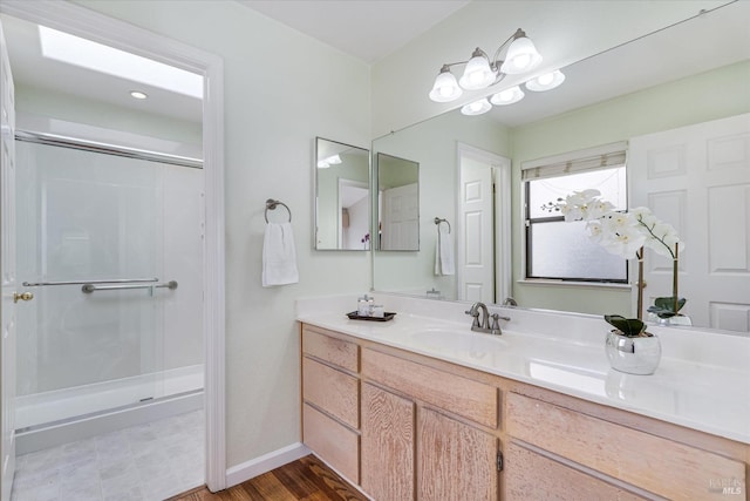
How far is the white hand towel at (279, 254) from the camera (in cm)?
185.9
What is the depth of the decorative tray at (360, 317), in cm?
191.6
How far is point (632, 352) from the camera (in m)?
0.996
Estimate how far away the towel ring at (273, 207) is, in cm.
190.4
